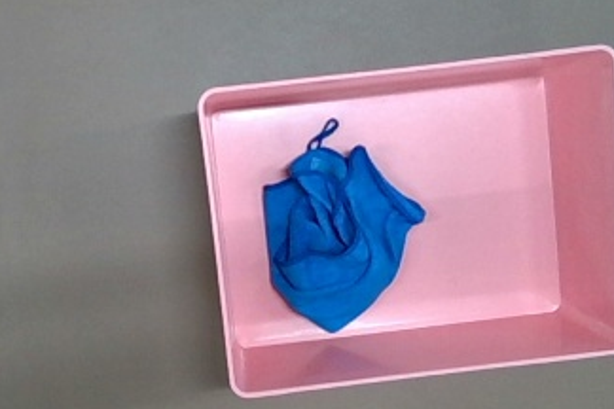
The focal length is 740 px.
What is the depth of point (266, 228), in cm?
65.1
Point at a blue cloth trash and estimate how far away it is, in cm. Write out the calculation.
Pixel: (340, 224)
Edge pixels: (275, 287), (384, 179)
Apparent span = sqrt((384 - 275)^2 + (287 - 179)^2) = 153 px
Real span ≈ 13.3 cm
Distance = focal length * real span / apparent span = 740 * 13.3 / 153 = 64.3 cm
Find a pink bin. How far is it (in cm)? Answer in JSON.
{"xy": [505, 144], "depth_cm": 64.7}
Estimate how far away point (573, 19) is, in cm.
63.6
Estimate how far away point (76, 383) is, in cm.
66.6
